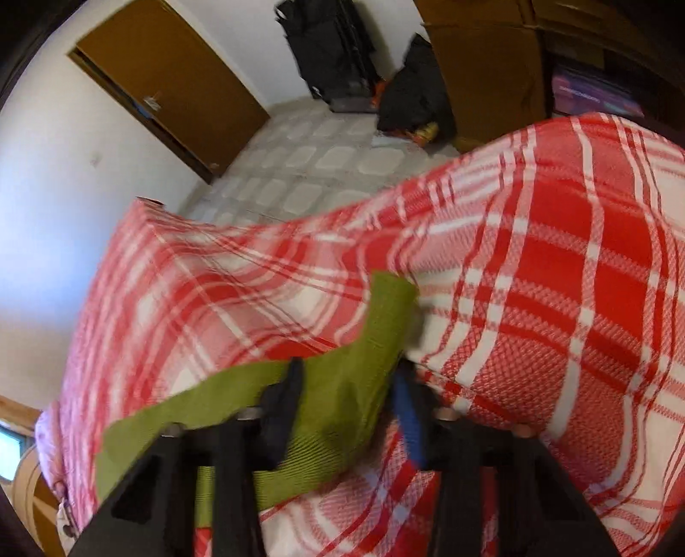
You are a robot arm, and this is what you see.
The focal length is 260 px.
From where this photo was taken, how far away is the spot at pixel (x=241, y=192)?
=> 1.54 m.
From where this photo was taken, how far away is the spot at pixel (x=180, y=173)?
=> 1.65 m.
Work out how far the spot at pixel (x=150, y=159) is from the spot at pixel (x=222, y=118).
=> 0.67 m.
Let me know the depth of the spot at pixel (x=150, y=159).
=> 1.40 m.
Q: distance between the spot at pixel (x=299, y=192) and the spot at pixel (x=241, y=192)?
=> 0.55 m.
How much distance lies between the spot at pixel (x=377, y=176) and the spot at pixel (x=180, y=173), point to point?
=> 1.63 m.
